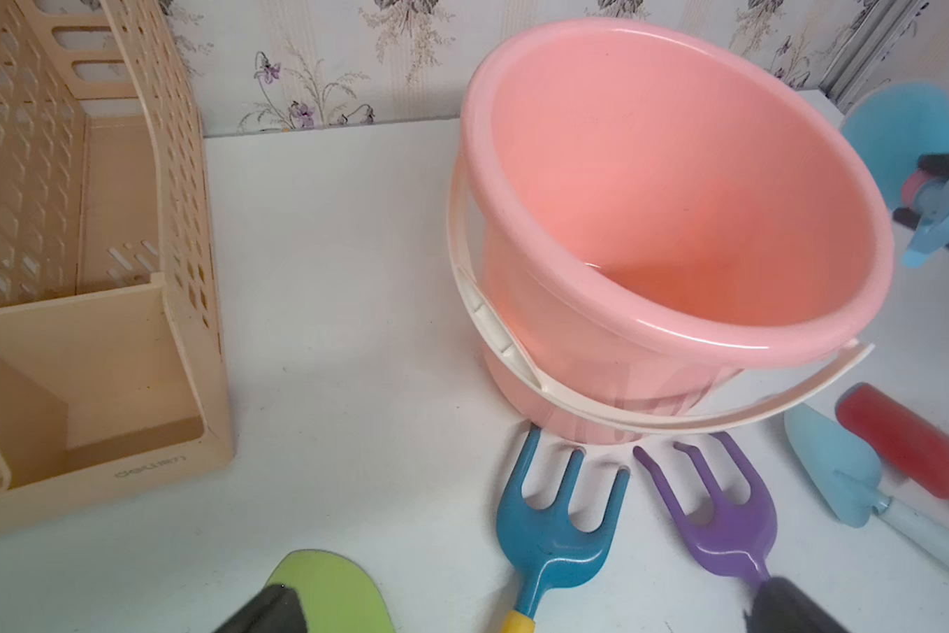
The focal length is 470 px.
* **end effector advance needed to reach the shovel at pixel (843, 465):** 224mm
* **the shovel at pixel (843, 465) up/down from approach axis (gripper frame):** Down 164mm
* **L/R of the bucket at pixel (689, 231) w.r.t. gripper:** Right
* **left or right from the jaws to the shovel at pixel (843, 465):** Right
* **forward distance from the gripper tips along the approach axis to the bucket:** 281mm
